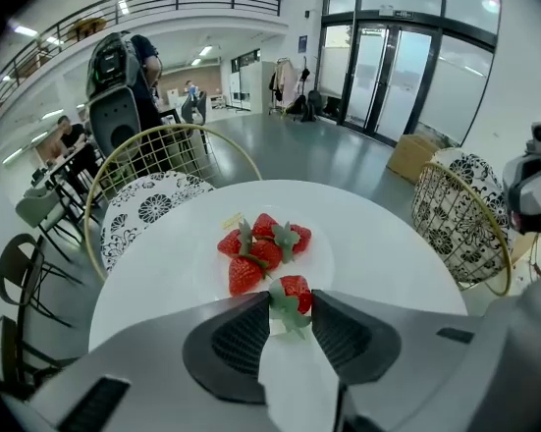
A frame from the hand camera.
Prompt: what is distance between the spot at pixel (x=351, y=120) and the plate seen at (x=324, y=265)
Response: 374.7 cm

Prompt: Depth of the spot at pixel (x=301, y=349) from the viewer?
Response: 9.8 cm

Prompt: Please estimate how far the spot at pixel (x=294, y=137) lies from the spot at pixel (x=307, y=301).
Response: 266.9 cm

